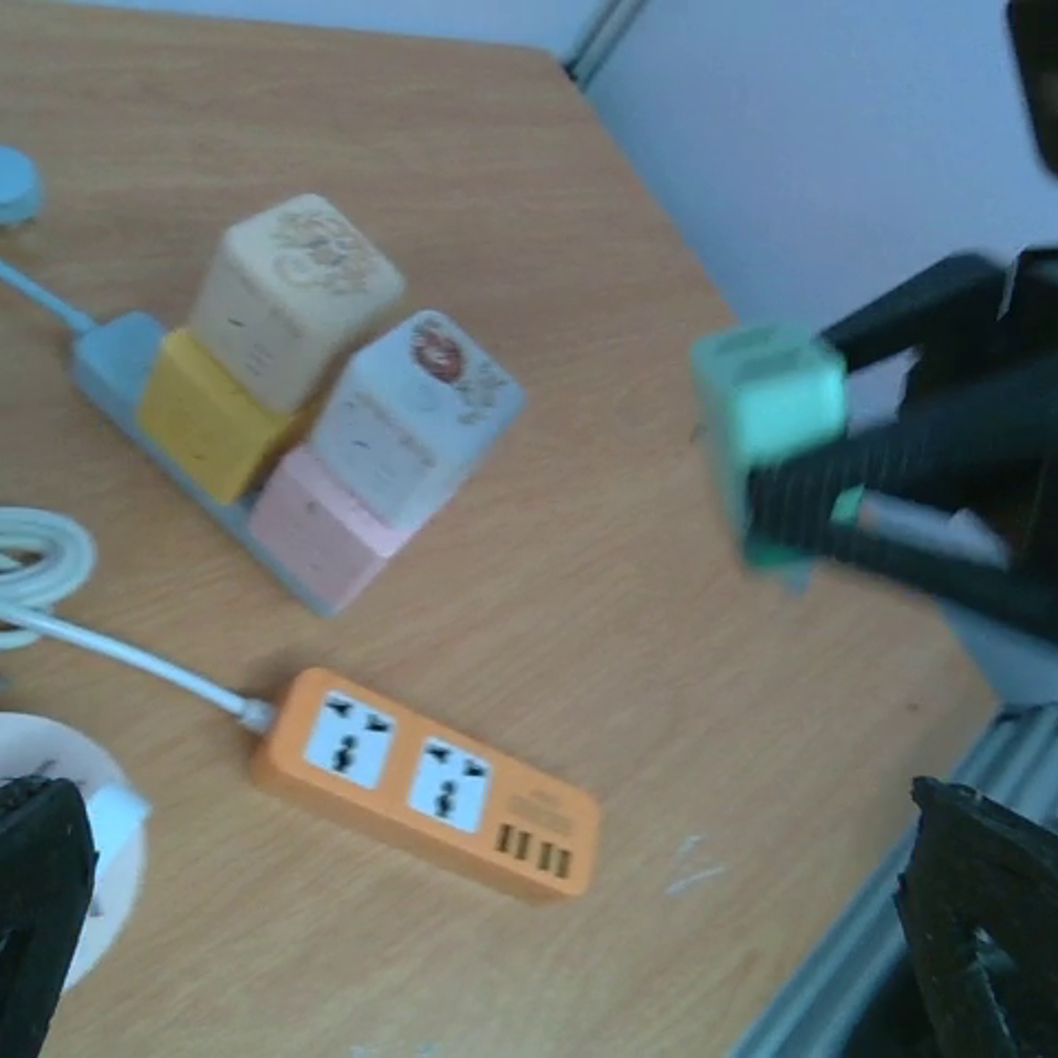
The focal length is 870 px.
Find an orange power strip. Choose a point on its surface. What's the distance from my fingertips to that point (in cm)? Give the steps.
Where the fingertips would meet: at (490, 828), depth ≈ 9.5 cm
Orange power strip: at (382, 770), depth ≈ 36.5 cm
Forward = object depth − fingertip depth = 36.5 − 9.5 = 27.0 cm
Right of the fingertips ≈ -4.4 cm
Down from the fingertips ≈ 7.1 cm
Total distance = √(forward² + right² + down²) = √(27.0² + (-4.4)² + 7.1²) = 28.3 cm
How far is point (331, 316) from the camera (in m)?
0.314
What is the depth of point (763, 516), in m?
0.173
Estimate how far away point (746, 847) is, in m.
0.482
